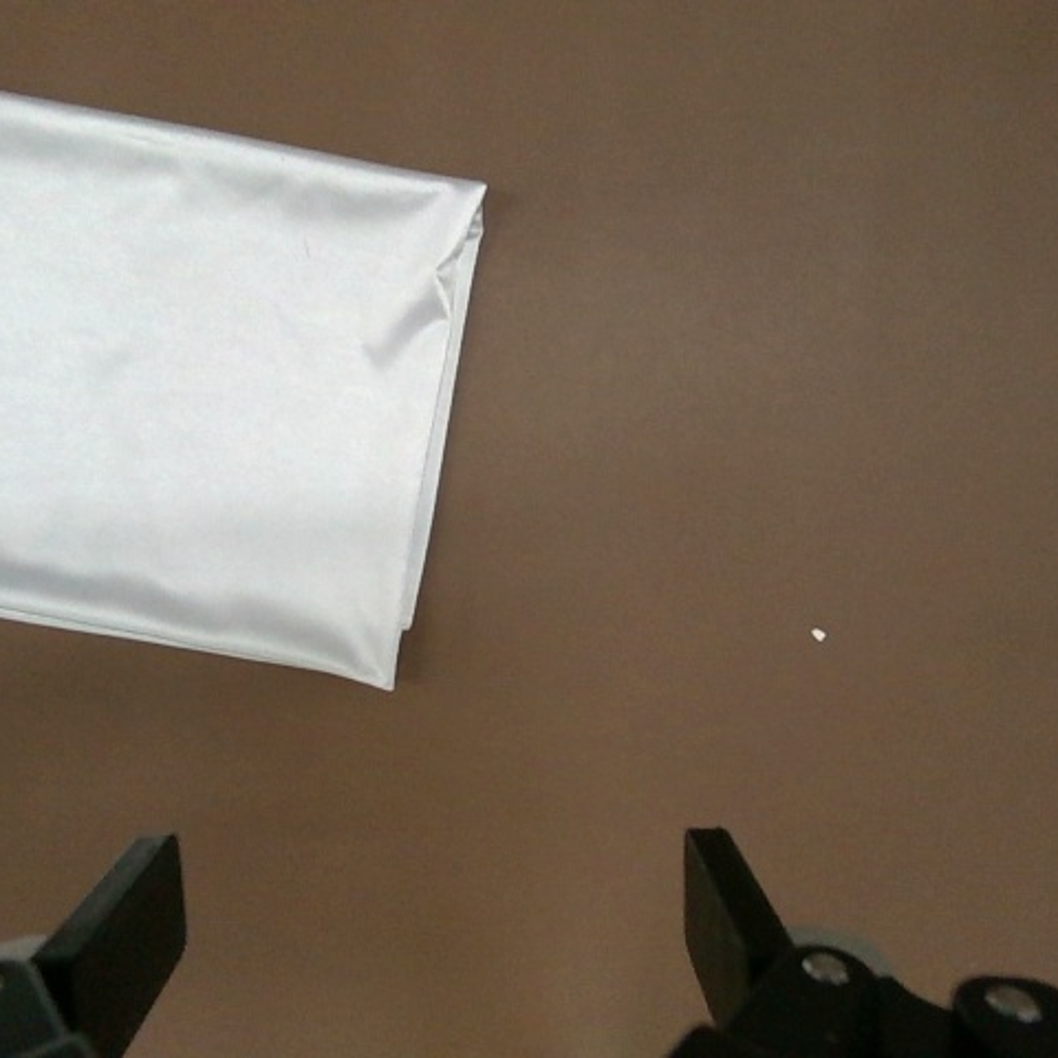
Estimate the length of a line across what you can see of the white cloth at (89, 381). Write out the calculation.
Physical size ≈ 34.6 cm
Edge pixels: (47, 623), (136, 119)
Size in pixels = √((136 - 47)² + (623 - 119)²) = 512 px
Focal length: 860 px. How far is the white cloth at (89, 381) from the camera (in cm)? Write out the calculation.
Depth = focal length × physical size / size in pixels = 860 × 34.6 / 512 = 58.1 cm
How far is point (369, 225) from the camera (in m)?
0.566
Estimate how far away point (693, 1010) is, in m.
0.648
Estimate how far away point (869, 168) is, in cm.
57.2
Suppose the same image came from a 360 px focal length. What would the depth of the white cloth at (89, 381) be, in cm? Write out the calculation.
Depth = focal length × physical size / size in pixels = 360 × 34.6 / 512 = 24.3 cm
